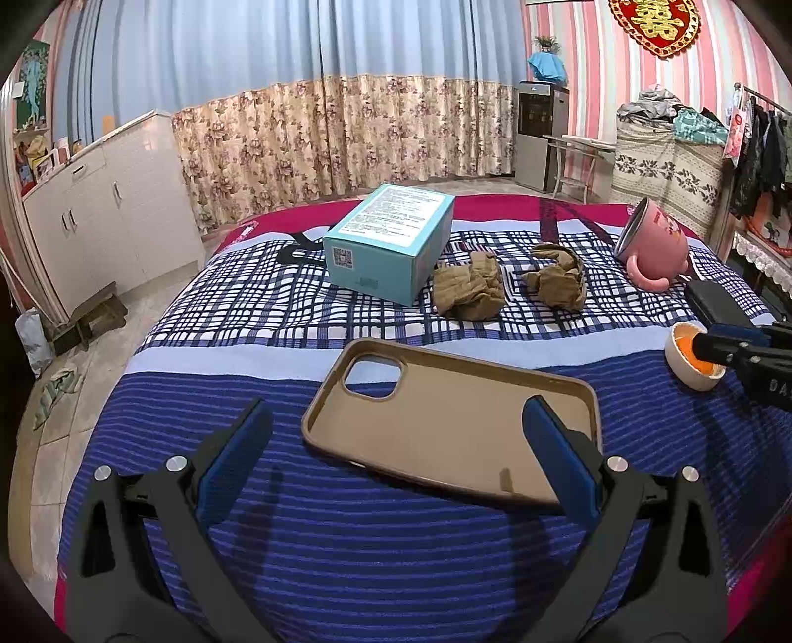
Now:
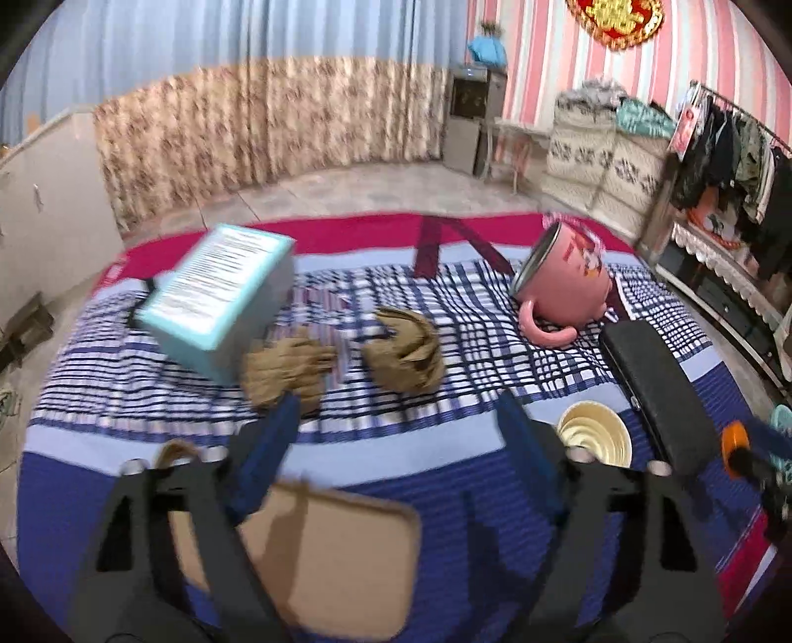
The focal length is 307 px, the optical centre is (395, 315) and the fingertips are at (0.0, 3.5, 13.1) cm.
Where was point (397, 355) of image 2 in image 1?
[562, 268]
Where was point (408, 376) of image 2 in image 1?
[571, 285]
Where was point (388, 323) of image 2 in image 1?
[544, 255]
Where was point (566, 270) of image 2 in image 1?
[657, 230]
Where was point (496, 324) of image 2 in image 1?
[612, 271]
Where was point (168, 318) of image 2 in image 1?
[362, 235]
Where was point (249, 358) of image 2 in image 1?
[438, 272]
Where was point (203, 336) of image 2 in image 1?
[405, 247]
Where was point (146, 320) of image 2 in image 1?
[339, 237]
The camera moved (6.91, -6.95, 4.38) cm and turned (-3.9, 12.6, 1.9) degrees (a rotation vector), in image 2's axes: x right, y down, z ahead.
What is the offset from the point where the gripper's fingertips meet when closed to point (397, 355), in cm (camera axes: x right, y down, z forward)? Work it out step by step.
In image 1: (562, 268)
Lens distortion: large, but it mostly cancels out here
With the camera's turn undone = (562, 268) rotated by (3.9, -12.6, -1.9) degrees = (482, 247)
Disparity in y = 247 − 355 = -108 px
Pixels from centre = 247 − 315 = -68 px
Depth = (focal length × move down − pixels from centre × move ahead) / disparity = (307 × (-6.95) − (-68) × 4.38) / (-108) = (-2133.65 − (-297.84)) / (-108) = -1835.81 / (-108) = 17.0 cm
Right of the camera = (x − centre x) × depth / focal length = (397 − 395) × 17.0 / 307 = 0.1 cm
Down from the camera = (y − centre y) × depth / focal length = (355 − 315) × 17.0 / 307 = 2.2 cm
From the fingertips = (right, down, depth) − fingertips = (0.1, 2.2, 17.0) − (0.0, 3.5, 13.1) = (0.1, -1.3, 3.9) cm
Is that point where the fingertips would close? no
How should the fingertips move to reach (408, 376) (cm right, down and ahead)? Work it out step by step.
In image 1: (571, 285)
Lens distortion: large, but it mostly cancels out here
With the camera's turn undone = (571, 285) rotated by (3.9, -12.6, -1.9) degrees = (490, 263)
Disparity in y = 263 − 376 = -113 px
Pixels from centre = 263 − 315 = -52 px
Depth = (focal length × move down − pixels from centre × move ahead) / disparity = (307 × (-6.95) − (-52) × 4.38) / (-113) = (-2133.65 − (-227.76)) / (-113) = -1905.89 / (-113) = 16.9 cm
Right of the camera = (x − centre x) × depth / focal length = (408 − 395) × 16.9 / 307 = 0.7 cm
Down from the camera = (y − centre y) × depth / focal length = (376 − 315) × 16.9 / 307 = 3.4 cm
From the fingertips = (right, down, depth) − fingertips = (0.7, 3.4, 16.9) − (0.0, 3.5, 13.1) = (0.7, -0.1, 3.8) cm
Is that point where the fingertips would close? no
